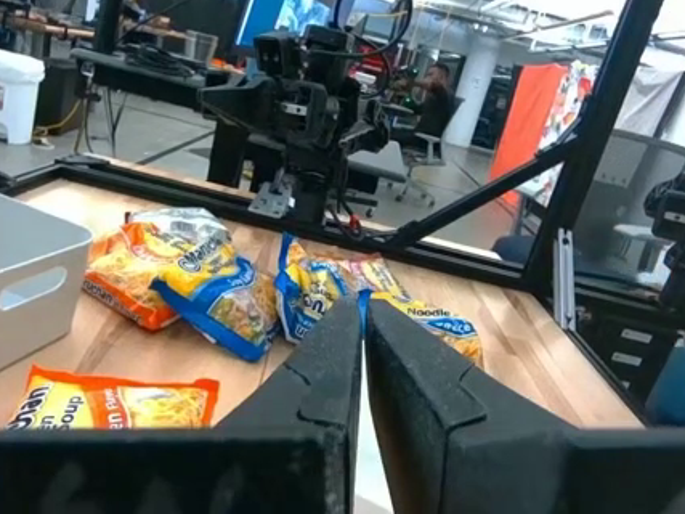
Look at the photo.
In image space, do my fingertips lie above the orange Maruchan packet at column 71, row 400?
Yes.
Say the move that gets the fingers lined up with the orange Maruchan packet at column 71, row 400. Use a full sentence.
The lateral and vertical move bringing the gripper in line with the orange Maruchan packet at column 71, row 400 is 14.7 cm to the left and 13.3 cm down.
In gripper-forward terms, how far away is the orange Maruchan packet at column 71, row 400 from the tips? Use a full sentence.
The gripper's remaining advance to be level with the orange Maruchan packet at column 71, row 400 is 14.2 cm.
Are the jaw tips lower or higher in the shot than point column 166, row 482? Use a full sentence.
The jaw tips are higher in the shot.
